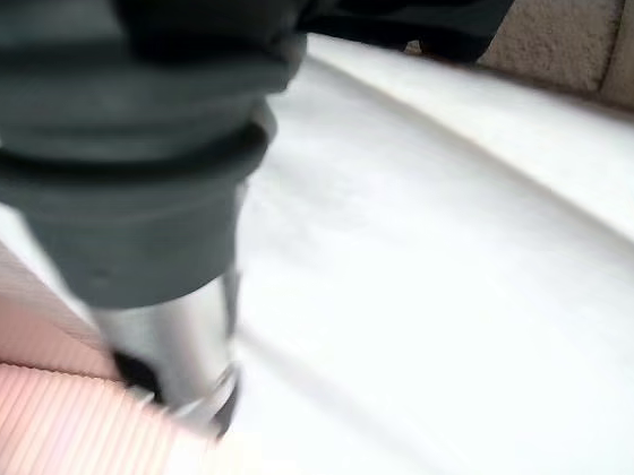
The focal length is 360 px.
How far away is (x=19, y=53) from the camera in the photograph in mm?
95

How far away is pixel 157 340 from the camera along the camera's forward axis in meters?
0.19

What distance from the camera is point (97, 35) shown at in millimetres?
99

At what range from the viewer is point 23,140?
0.11m

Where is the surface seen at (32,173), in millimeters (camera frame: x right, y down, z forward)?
(-93, -21, 118)

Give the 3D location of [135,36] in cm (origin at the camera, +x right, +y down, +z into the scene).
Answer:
(-5.0, -5.6, 10.2)

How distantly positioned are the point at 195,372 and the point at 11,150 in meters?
0.15

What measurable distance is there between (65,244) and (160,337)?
70 mm

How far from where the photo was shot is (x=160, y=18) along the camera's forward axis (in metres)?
0.10

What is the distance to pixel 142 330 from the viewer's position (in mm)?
181

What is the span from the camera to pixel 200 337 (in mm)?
200

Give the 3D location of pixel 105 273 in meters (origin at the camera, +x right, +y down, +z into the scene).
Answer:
(-0.090, 0.015, 0.154)

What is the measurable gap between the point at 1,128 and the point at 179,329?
11.5 centimetres

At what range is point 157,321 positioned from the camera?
0.18 metres

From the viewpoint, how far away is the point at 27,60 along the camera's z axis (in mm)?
96
